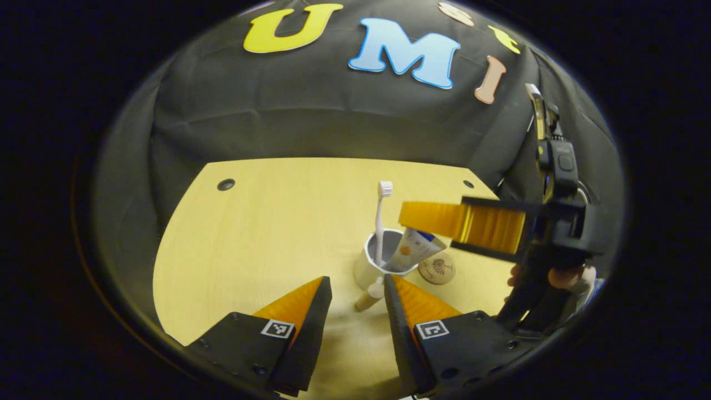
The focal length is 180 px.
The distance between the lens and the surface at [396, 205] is 0.488 metres.
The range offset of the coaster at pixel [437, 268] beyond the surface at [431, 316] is 0.264 metres.
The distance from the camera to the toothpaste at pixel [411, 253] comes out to 0.182 metres.
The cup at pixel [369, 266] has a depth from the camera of 0.233 metres.
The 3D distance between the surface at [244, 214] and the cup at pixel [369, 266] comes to 0.326 metres.
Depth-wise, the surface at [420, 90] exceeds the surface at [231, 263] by 0.218 metres.
